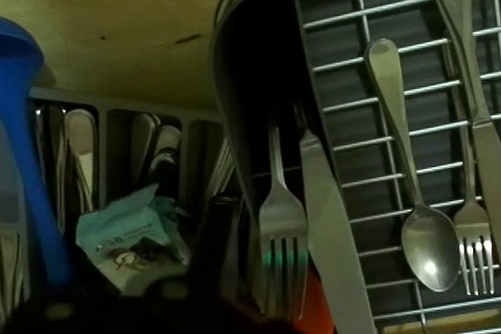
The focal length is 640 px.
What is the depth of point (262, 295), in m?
0.364
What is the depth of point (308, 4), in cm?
42.8
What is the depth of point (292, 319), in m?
0.367
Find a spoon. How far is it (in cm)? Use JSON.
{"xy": [431, 245], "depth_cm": 47.8}
